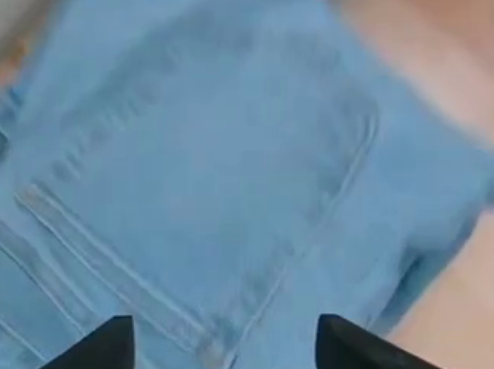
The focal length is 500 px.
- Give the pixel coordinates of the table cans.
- Table cans not visible
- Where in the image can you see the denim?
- (200, 174)
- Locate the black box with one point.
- Not found
